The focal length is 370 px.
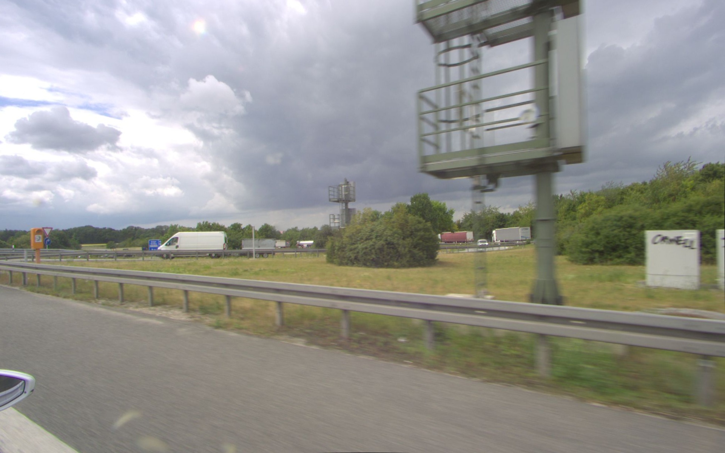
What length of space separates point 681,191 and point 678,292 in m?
57.9

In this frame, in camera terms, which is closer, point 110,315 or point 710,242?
point 110,315

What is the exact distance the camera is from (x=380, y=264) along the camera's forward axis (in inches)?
820

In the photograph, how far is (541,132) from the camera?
18.0 ft

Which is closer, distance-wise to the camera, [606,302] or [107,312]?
[107,312]

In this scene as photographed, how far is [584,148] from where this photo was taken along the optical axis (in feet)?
16.1

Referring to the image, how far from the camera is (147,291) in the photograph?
1001cm

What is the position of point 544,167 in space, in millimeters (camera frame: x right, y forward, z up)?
(2642, 5405, 930)

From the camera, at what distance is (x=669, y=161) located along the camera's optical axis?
2362 inches

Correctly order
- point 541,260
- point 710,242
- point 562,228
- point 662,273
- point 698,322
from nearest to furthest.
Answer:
point 541,260 < point 698,322 < point 662,273 < point 710,242 < point 562,228

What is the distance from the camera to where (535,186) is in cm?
558

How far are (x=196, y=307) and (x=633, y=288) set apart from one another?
12.8 m

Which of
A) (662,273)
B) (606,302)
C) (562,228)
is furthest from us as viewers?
(562,228)

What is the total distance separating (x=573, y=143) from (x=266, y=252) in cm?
3325

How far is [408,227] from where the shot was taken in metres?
22.9

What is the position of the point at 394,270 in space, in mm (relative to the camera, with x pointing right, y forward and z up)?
(1660, 19533, -1857)

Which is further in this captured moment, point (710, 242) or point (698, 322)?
point (710, 242)

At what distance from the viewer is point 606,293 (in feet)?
33.3

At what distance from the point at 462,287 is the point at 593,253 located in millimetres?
14014

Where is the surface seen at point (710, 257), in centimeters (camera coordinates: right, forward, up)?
(1805, 1927, -121)

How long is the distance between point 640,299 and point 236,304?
9.81m

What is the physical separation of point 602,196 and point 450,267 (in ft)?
230

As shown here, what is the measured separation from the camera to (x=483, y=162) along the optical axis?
530 centimetres
